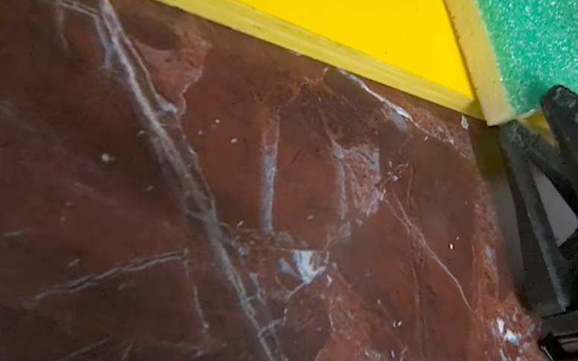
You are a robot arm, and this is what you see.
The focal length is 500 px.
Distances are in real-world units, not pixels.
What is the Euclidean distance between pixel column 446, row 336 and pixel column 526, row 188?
~0.073m.

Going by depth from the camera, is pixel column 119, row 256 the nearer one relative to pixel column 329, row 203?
Yes.

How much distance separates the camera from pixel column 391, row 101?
~0.205m.

